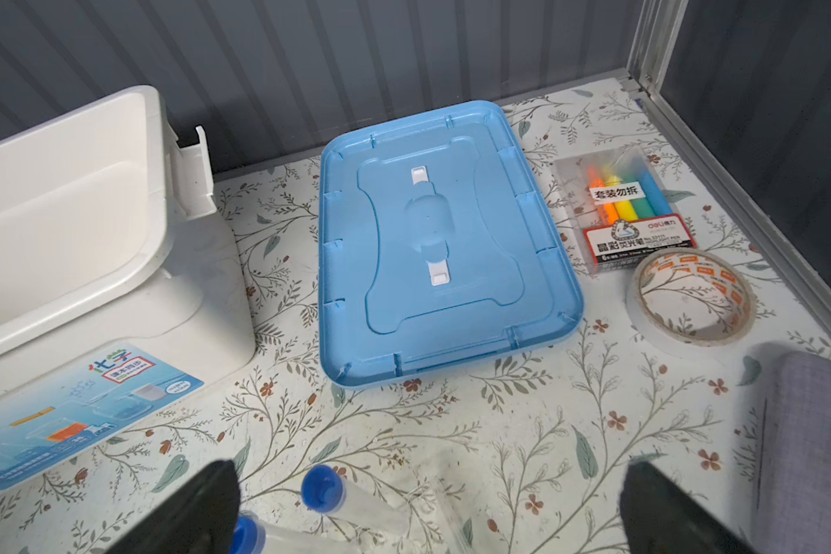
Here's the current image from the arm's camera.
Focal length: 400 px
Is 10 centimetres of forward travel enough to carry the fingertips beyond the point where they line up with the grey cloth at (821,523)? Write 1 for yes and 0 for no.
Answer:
1
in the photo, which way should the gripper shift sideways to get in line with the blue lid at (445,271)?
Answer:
Right.
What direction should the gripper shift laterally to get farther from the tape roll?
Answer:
Left.
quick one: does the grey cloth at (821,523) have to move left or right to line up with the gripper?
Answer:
Left.
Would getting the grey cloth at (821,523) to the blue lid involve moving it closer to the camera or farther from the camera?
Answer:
Farther.
